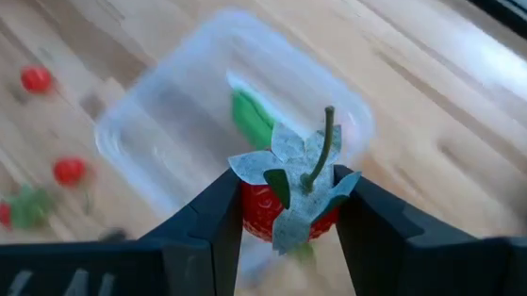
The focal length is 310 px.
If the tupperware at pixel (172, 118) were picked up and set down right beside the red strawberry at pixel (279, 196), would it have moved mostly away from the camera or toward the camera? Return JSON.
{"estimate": "toward the camera"}
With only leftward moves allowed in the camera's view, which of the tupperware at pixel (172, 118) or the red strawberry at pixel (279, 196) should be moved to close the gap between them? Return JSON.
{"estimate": "the red strawberry"}
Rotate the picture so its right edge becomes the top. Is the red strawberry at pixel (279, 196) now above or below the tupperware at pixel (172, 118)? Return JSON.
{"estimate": "above"}
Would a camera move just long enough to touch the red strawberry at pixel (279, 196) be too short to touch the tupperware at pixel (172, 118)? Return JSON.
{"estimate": "yes"}
